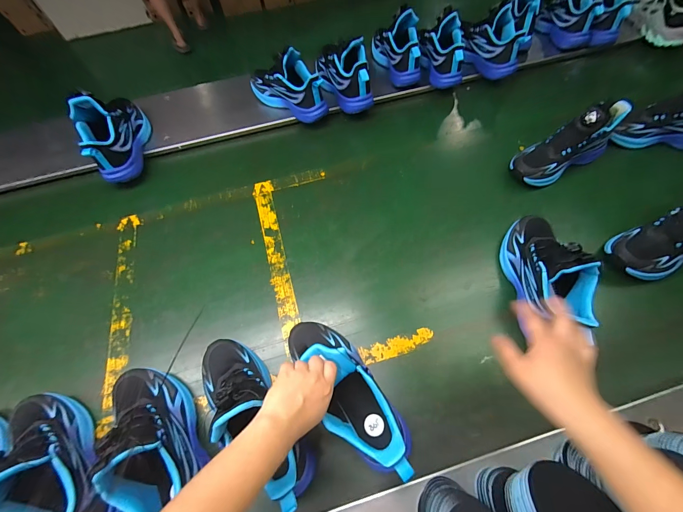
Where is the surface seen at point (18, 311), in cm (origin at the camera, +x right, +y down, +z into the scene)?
(-60.9, 10.5, 58.7)

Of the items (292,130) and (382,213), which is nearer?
(382,213)

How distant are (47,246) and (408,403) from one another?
2.515 ft

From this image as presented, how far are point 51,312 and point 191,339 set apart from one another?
286mm

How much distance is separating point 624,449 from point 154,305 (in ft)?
2.19

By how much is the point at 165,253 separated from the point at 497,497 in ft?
2.20

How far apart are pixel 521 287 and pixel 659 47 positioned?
90.7 cm

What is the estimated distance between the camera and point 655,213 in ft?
1.96

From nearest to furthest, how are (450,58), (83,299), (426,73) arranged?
(83,299), (450,58), (426,73)

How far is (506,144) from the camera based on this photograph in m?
0.72

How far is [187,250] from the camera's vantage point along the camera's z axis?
631 mm

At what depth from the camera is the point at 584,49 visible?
874 millimetres

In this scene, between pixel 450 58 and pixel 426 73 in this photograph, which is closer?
pixel 450 58

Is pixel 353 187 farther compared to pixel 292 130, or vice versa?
pixel 292 130

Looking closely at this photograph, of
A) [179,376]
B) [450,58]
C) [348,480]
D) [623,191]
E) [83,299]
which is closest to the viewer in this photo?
[348,480]

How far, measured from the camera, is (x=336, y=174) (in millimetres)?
708

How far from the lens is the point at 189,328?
55.1cm

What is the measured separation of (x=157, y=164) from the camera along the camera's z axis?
775 millimetres

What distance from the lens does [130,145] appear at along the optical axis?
0.70 meters

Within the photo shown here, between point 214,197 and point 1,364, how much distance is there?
0.47m

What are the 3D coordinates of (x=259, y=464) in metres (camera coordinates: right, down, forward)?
(-0.074, 0.190, 0.283)

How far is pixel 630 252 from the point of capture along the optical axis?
20.72 inches

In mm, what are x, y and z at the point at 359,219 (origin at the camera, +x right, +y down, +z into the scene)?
(37, -76, 647)
